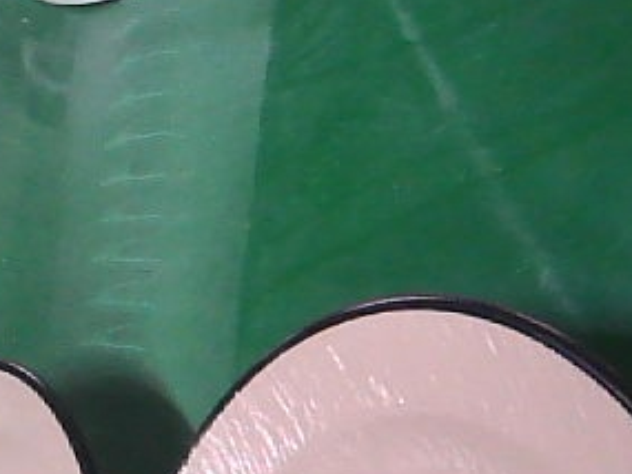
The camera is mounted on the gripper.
- Which is further into the scene, the surface at (218, 433) or the surface at (191, 353)?
= surface at (191, 353)
- Which is further into the scene, the surface at (76, 54) or the surface at (211, 326)?
= surface at (76, 54)
- Which is further into the scene, the surface at (194, 320) or the surface at (484, 114)?
= surface at (194, 320)
- How much distance separates the camera from the surface at (34, 176)? Answer in cm.
= 57.5
- The surface at (218, 433) and the surface at (194, 320): distance? Answer in cm.
= 10.0
